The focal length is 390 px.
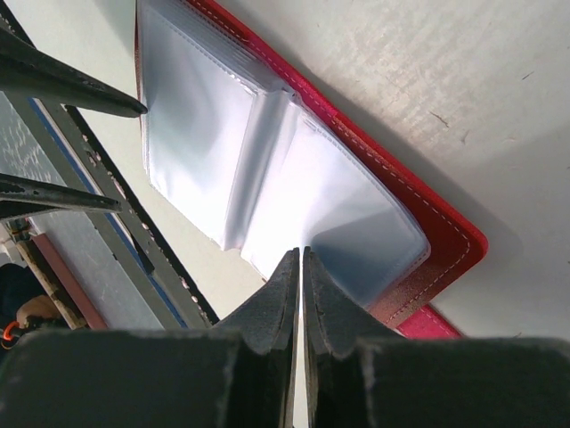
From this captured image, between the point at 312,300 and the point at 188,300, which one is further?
the point at 188,300

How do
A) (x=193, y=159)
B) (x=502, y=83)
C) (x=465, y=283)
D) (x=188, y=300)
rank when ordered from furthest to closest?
(x=188, y=300) → (x=193, y=159) → (x=465, y=283) → (x=502, y=83)

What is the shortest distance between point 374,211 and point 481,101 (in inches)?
1.72

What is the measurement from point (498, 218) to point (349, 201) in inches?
1.72

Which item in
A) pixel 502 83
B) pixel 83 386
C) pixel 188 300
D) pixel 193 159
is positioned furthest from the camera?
pixel 188 300

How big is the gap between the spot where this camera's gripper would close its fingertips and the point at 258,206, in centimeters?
2.7

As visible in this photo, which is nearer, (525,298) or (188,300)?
(525,298)

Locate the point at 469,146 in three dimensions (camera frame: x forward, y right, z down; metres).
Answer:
(0.096, 0.047, -0.017)

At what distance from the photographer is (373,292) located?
13.2 cm

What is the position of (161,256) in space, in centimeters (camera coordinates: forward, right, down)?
(30.3, -9.5, 3.3)

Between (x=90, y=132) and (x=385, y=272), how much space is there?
0.258 metres

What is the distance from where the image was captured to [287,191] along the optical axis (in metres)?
0.141

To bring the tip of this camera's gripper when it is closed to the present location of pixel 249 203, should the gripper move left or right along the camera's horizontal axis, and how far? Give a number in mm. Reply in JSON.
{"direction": "left", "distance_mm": 20}

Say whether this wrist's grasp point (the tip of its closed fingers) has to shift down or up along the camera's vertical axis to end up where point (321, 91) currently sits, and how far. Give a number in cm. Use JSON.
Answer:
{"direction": "up", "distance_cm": 5.6}

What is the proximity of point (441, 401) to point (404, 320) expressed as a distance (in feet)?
0.372

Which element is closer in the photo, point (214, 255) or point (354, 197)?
point (354, 197)

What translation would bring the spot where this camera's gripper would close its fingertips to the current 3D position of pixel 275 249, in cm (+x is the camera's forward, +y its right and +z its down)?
(1.3, -1.0, -0.2)

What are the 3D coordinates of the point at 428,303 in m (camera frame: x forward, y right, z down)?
(0.130, 0.050, 0.031)

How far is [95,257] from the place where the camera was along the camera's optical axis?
46.5cm

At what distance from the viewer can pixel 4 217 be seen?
0.556 feet

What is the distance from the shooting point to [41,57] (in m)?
0.142

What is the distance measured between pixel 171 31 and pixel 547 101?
120 millimetres

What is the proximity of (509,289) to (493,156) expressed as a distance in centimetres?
4.0

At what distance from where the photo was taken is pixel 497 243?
4.04 inches

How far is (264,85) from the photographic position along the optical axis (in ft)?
0.402

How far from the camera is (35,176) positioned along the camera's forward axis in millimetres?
495

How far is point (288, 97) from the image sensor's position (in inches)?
4.82
